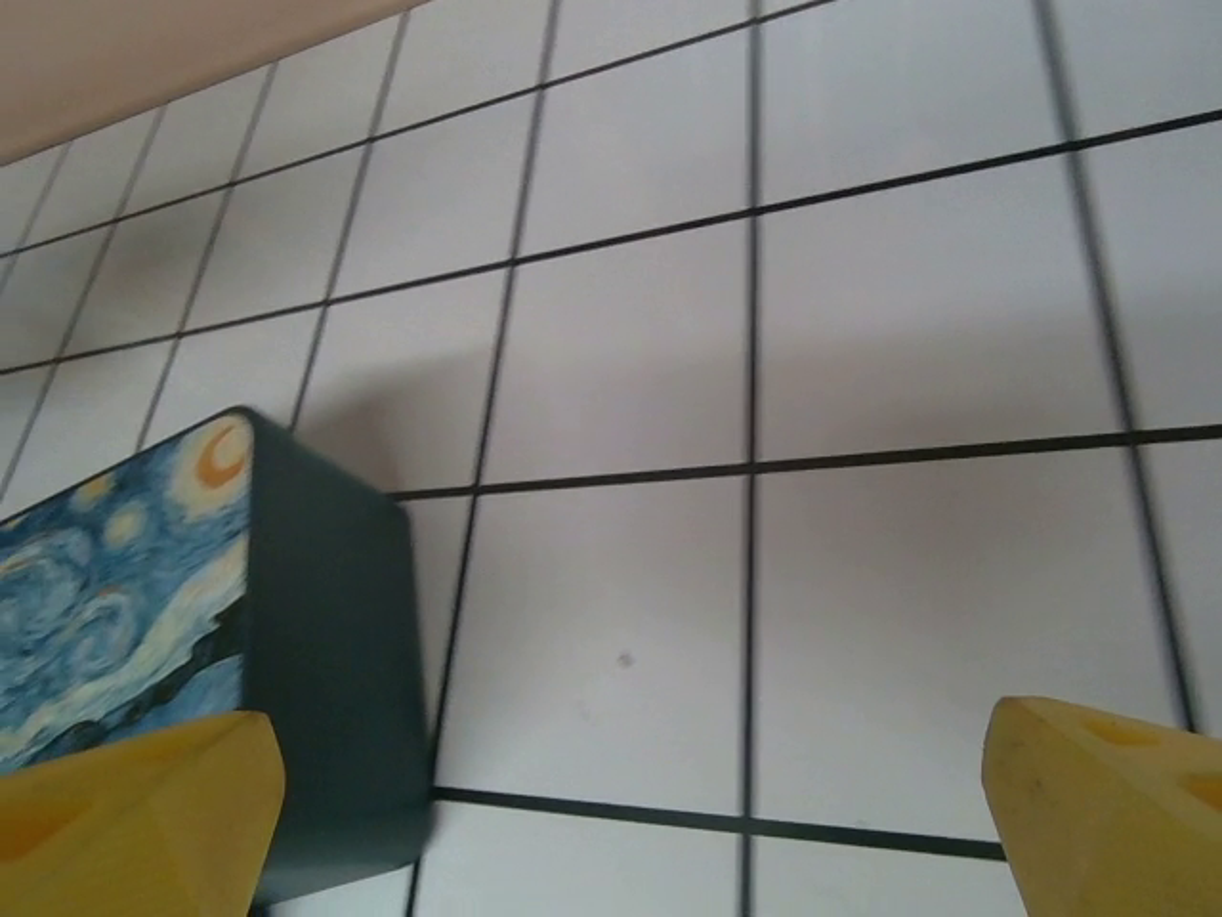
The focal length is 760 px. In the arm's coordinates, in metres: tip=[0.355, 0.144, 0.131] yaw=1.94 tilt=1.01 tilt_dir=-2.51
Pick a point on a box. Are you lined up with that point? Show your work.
Box: at (191, 574)
Going straight down, the gripper lands at: (805, 805)
Offset right in the image ≈ -0.141 m
Offset up in the image ≈ 0.057 m
Image right, in the arm's axes = (cos(yaw), sin(yaw)) = (cos(1.94), sin(1.94)) = (-0.361, 0.933)
Image up, in the arm's axes = (-sin(yaw), cos(yaw)) = (-0.933, -0.361)
Move = offset right · image right + offset up · image up = -0.141 · (-0.361, 0.933) + 0.057 · (-0.933, -0.361) = (-0.002, -0.152) m
New position = tip + move = (0.355, 0.144) + (-0.002, -0.152) = (0.353, -0.008) m
Distance to move = √((-0.002)² + (-0.152)²) = 0.152 m
Lined up (within 0.02 m)? 0.152 ≥ 0.02, so no
